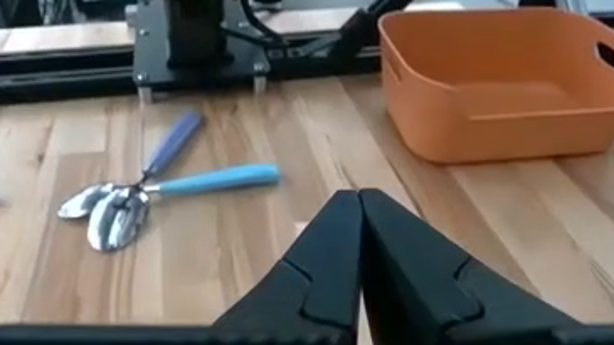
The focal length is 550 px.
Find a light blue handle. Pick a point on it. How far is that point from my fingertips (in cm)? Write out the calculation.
Where the fingertips would meet: pixel (363, 216), depth: about 11.0 cm
Light blue handle: pixel (244, 175), depth: about 40.1 cm
Ahead = object depth - fingertip depth = 40.1 - 11.0 = 29.1 cm
Right of the fingertips: about -6.0 cm
Down from the fingertips: about 2.1 cm
Straight-line distance = sqrt(ahead^2 + right^2 + down^2) = sqrt(29.1^2 + (-6.0)^2 + 2.1^2) = 29.8 cm
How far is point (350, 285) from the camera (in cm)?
6.7
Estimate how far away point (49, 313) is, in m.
0.304
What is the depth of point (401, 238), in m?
0.082
